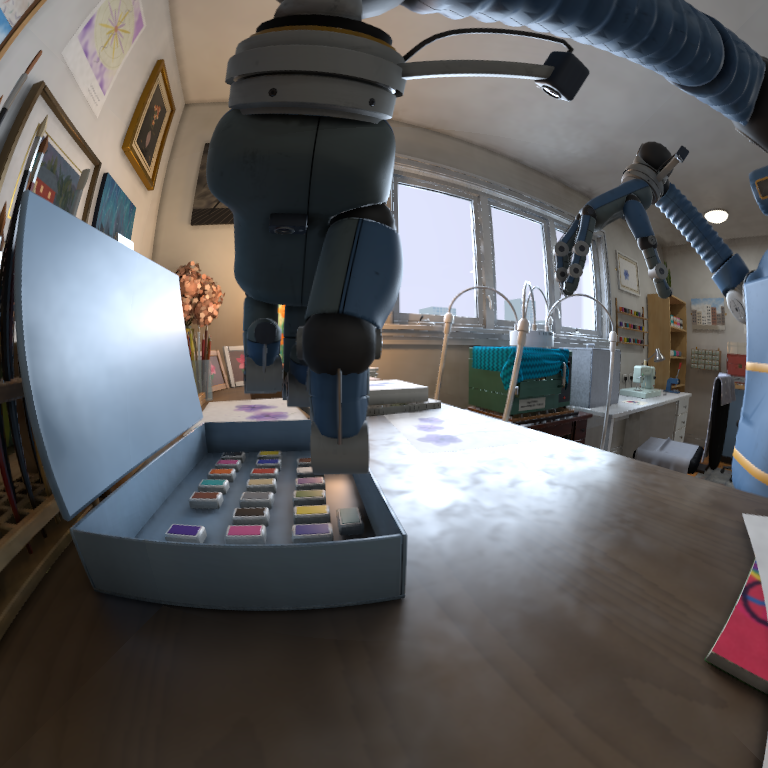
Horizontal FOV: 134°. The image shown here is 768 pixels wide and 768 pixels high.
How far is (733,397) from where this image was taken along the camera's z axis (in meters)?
1.102

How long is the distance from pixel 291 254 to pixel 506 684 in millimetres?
263

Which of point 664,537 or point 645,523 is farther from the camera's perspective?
point 645,523

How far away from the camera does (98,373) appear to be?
0.177 meters

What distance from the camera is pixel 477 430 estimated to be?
0.553 meters

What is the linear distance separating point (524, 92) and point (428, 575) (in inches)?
87.54

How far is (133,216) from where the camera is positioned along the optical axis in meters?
0.938

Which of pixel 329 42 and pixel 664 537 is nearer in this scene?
pixel 329 42

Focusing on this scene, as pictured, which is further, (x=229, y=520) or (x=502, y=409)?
(x=502, y=409)

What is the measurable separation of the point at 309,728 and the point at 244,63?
26.6cm

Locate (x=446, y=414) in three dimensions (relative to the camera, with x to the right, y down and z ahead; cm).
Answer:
(13.5, 6.6, 69.6)

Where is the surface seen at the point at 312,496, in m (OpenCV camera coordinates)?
(-0.063, 0.100, 0.274)

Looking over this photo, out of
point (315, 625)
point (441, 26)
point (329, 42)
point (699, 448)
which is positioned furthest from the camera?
point (699, 448)

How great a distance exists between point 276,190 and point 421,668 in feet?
0.775

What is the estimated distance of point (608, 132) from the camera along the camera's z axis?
136.6 cm

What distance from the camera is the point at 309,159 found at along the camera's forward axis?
0.118 meters

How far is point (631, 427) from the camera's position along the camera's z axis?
2.769 meters

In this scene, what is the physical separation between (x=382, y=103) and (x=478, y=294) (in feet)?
6.892

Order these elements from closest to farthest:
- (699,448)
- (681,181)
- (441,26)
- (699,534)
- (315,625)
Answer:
(315,625)
(699,534)
(441,26)
(699,448)
(681,181)

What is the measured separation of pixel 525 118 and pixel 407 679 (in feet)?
8.082

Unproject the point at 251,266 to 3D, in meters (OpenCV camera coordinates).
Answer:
(-0.088, -0.078, 0.196)

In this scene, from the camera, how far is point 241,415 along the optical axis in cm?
57.2

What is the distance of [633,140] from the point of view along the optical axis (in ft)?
4.409
